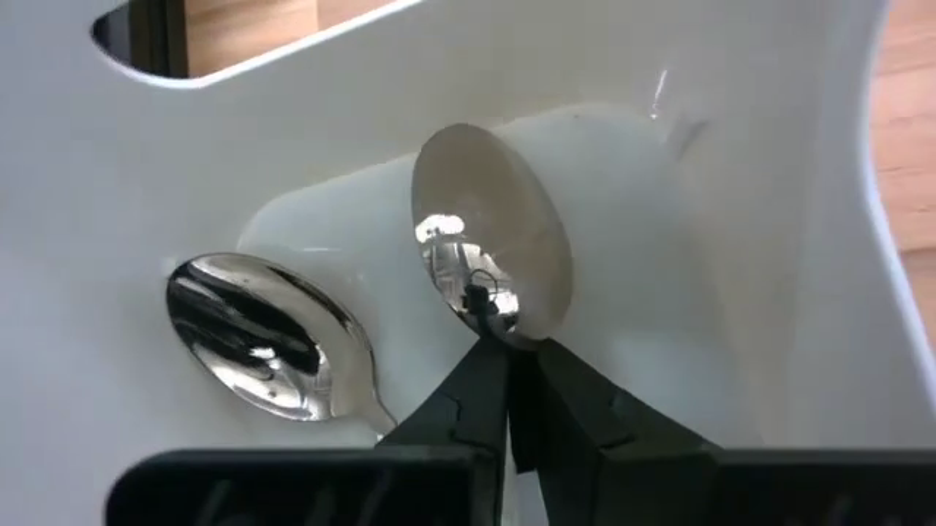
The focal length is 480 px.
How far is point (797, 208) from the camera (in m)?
0.11
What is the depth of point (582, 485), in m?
0.06
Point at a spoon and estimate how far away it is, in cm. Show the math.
Position in the image: (490, 233)
Edges: (437, 132), (540, 337)
Span in pixels = √((540 − 437)² + (337 − 132)²) = 229 px
Physical span ≈ 4.7 cm
Distance = focal length × physical span / span in pixels = 480 × 4.7 / 229 = 9.9 cm
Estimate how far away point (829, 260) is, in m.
0.10
